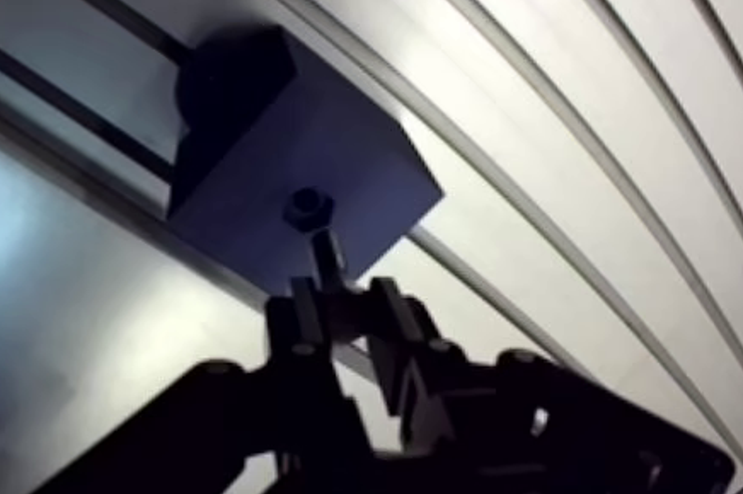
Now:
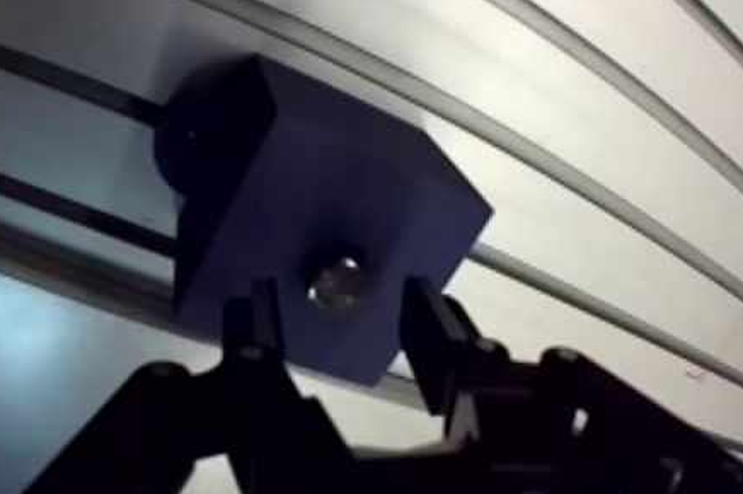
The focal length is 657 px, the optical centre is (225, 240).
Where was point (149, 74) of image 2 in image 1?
[187, 21]
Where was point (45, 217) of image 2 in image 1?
[63, 118]
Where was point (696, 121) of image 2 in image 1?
[632, 175]
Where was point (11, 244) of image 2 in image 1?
[26, 136]
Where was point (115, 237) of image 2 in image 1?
[118, 150]
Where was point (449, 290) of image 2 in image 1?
[384, 261]
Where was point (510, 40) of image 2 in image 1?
[488, 66]
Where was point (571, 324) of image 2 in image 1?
[486, 322]
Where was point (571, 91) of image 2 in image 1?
[530, 121]
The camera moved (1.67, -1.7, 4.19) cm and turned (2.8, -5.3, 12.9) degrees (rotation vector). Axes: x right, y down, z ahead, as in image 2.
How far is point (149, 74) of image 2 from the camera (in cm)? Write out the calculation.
In image 1: (187, 21)
Lens distortion: too large to triangulate
Estimated depth ≈ 23.2 cm
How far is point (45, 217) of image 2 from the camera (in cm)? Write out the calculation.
In image 1: (63, 118)
Lens distortion: small
Corrected for the turn = (63, 118) rotated by (-2.8, 5.3, -12.9) degrees = (108, 184)
Shift in x = 108 - 45 = 63 px
Pixels from centre = 108 - 225 = -117 px
Depth = (focal length · move right - pixels from centre · move ahead) / shift = (657 · 1.67 - (-117) · 4.19) / 63 = (1097.19 - (-490.23)) / 63 = 1587.42 / 63 = 25.2 cm
